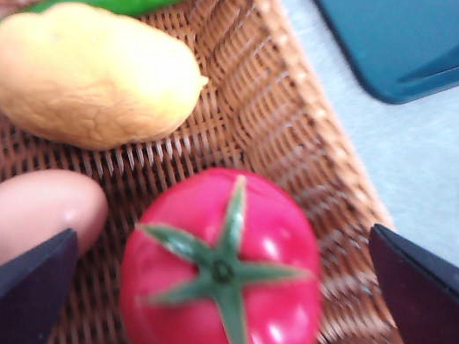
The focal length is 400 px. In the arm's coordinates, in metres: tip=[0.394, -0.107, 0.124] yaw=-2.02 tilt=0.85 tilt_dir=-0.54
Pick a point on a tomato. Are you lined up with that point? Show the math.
Tomato: at (224, 268)
Spot straight below the gripper: (224, 247)
Gap right in the picture ≈ 0.000 m
Gap up in the picture ≈ -0.007 m
Picture right, in the arm's axes = (cos(yaw), sin(yaw)) = (cos(-2.02), sin(-2.02)) = (-0.434, -0.901)
Picture up, in the arm's axes = (-sin(yaw), cos(yaw)) = (0.901, -0.434)
Move = gap right × picture right + gap up × picture up = 0.000 × (-0.434, -0.901) + (-0.007) × (0.901, -0.434) = (-0.006, 0.003) m
Target = tip + move = (0.394, -0.107) + (-0.006, 0.003) = (0.388, -0.104) m
Distance to move = √((-0.006)² + 0.003²) = 0.007 m
Lined up (within 0.02 m)? 0.007 < 0.02, so yes
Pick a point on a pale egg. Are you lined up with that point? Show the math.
Pale egg: at (30, 217)
Spot straight below the gripper: (224, 247)
Gap right in the picture ≈ -0.076 m
Gap up in the picture ≈ 0.017 m
Picture right, in the arm's axes = (cos(yaw), sin(yaw)) = (cos(-2.02), sin(-2.02)) = (-0.434, -0.901)
Picture up, in the arm's axes = (-sin(yaw), cos(yaw)) = (0.901, -0.434)
Move = gap right × picture right + gap up × picture up = -0.076 × (-0.434, -0.901) + 0.017 × (0.901, -0.434) = (0.048, 0.061) m
Target = tip + move = (0.394, -0.107) + (0.048, 0.061) = (0.442, -0.046) m
Distance to move = √(0.048² + 0.061²) = 0.078 m
Lined up (within 0.02 m)? 0.078 ≥ 0.02, so no
